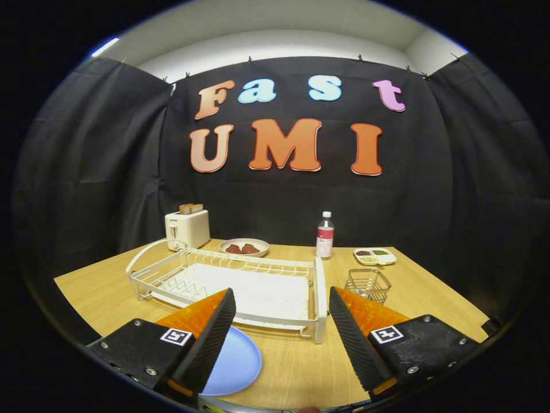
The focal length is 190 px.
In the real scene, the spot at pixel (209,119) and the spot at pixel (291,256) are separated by ninety-six centimetres, point to point.
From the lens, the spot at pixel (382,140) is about seventy-seven centimetres away.
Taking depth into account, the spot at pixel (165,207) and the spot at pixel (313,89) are one hundred seventeen centimetres apart.
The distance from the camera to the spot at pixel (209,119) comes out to ninety-five centimetres.
